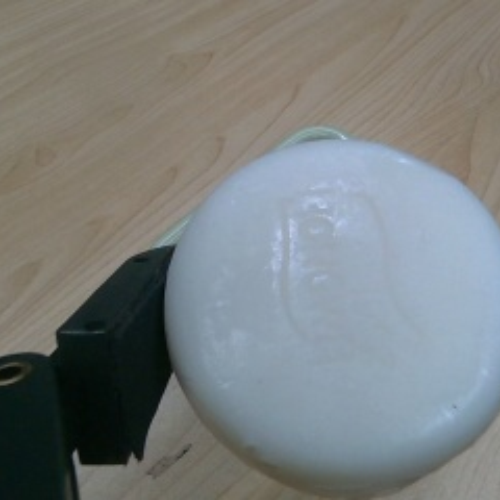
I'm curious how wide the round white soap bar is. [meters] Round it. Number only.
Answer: 0.06
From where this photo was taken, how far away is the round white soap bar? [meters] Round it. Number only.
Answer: 0.07
